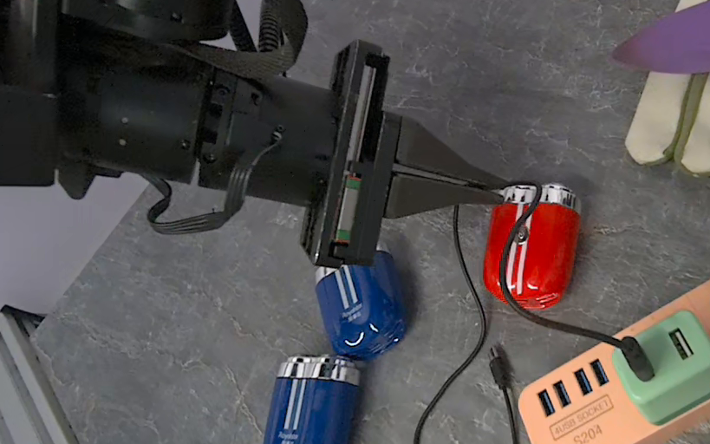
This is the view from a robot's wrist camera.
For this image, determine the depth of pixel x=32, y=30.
20.8 centimetres

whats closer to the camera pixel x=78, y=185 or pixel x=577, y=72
pixel x=78, y=185

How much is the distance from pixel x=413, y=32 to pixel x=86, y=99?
33.8 centimetres

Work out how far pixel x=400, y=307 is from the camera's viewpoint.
38.5 centimetres

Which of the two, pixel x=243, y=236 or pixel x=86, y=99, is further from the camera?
pixel x=243, y=236

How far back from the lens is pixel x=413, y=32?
51.5 centimetres

